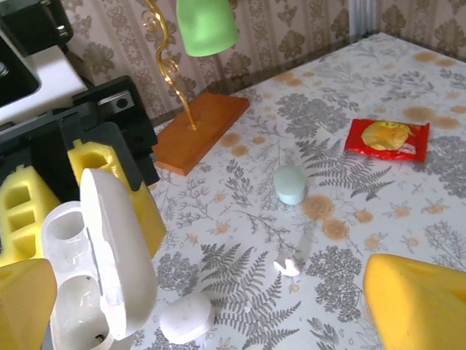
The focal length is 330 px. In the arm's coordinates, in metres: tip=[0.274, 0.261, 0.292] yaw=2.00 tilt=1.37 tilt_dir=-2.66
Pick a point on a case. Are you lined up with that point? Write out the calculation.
Case: at (74, 283)
Going straight down, the gripper lands: below the image
Error right in the image ≈ -0.048 m
Error up in the image ≈ 0.006 m
Image right, in the arm's axes = (cos(yaw), sin(yaw)) = (cos(2.00), sin(2.00)) = (-0.416, 0.909)
Image up, in the arm's axes = (-sin(yaw), cos(yaw)) = (-0.909, -0.416)
Move = error right × image right + error up × image up = -0.048 × (-0.416, 0.909) + 0.006 × (-0.909, -0.416) = (0.015, -0.046) m
New position = tip + move = (0.274, 0.261) + (0.015, -0.046) = (0.289, 0.215) m
Distance to move = √(0.015² + (-0.046)²) = 0.048 m
Lined up (within 0.02 m)? 0.048 ≥ 0.02, so no
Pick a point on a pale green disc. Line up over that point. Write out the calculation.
Pale green disc: at (290, 185)
Going straight down, the gripper lands: below the image
Error right in the image ≈ 0.054 m
Error up in the image ≈ 0.267 m
Image right, in the arm's axes = (cos(yaw), sin(yaw)) = (cos(2.00), sin(2.00)) = (-0.416, 0.909)
Image up, in the arm's axes = (-sin(yaw), cos(yaw)) = (-0.909, -0.416)
Move = error right × image right + error up × image up = 0.054 × (-0.416, 0.909) + 0.267 × (-0.909, -0.416) = (-0.265, -0.062) m
New position = tip + move = (0.274, 0.261) + (-0.265, -0.062) = (0.009, 0.199) m
Distance to move = √((-0.265)² + (-0.062)²) = 0.272 m
Lined up before the move (within 0.02 m)? 0.272 ≥ 0.02, so no
